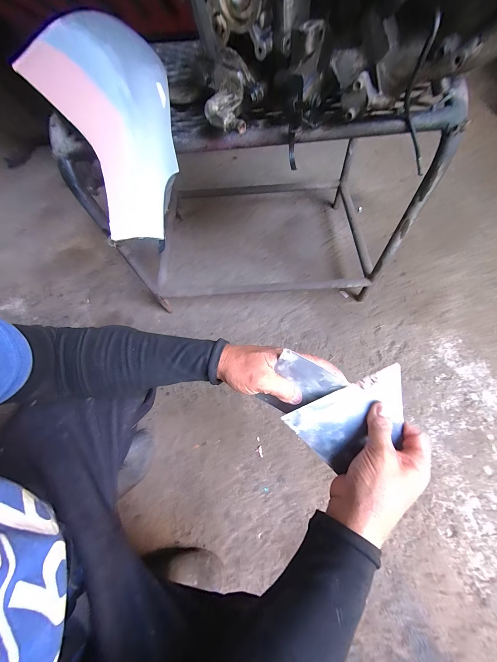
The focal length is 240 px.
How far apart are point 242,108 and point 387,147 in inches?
47.03

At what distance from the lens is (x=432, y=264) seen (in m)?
0.835

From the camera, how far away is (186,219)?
3.299 feet

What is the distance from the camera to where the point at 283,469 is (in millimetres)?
576

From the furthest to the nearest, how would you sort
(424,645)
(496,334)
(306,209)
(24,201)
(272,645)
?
(24,201), (306,209), (496,334), (424,645), (272,645)

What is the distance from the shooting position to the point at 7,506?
0.188m

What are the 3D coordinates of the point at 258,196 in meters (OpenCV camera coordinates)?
(0.041, -0.545, 0.985)

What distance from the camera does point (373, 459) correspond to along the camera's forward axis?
234 millimetres

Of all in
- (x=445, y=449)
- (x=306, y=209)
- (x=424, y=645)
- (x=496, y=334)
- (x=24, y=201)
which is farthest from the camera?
(x=24, y=201)

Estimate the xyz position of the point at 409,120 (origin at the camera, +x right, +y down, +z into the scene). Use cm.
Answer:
(24.0, -31.5, 36.3)

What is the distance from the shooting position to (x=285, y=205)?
3.286ft

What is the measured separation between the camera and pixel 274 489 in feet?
1.840

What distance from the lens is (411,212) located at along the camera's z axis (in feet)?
1.549

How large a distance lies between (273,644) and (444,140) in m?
0.635

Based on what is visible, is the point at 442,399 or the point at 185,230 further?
the point at 185,230

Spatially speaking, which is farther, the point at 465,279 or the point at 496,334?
the point at 465,279

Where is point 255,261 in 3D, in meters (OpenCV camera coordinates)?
(0.026, -0.249, 0.870)

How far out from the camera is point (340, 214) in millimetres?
947

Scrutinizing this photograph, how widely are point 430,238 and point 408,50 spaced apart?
771mm

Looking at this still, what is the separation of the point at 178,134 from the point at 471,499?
0.914 metres

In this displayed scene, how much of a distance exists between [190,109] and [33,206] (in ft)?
3.804

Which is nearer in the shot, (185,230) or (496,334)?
(496,334)

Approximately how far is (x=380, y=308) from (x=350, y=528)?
676mm
